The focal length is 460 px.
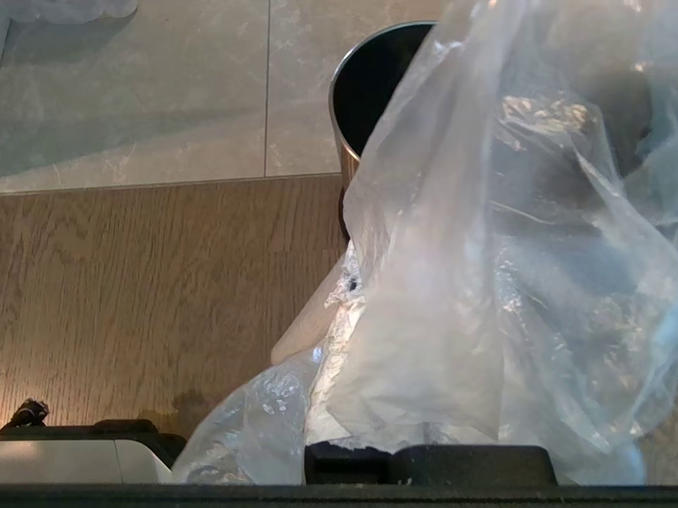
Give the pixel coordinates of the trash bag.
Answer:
(517, 282)

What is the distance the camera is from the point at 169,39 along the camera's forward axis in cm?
89.6

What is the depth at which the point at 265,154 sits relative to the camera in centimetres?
80.1

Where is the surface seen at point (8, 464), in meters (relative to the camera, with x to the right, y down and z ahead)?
(-0.319, 0.203, 0.451)

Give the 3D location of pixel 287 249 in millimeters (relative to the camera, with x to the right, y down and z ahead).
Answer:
(-84, -7, 744)

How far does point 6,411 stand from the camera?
700 millimetres

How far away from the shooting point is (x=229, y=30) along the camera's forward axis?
0.892 metres

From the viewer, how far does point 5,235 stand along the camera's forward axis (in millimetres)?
789

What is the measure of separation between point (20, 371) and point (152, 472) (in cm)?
42.6

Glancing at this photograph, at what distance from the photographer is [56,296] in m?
0.750

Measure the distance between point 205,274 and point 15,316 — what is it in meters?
0.308

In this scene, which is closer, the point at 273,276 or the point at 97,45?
the point at 273,276

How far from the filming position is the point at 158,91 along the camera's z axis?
0.857 meters

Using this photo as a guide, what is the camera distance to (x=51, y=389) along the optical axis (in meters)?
0.708

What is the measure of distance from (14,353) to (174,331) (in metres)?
0.251

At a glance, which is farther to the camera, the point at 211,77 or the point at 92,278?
the point at 211,77

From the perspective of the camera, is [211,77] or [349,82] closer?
[349,82]

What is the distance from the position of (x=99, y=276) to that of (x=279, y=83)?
456 millimetres
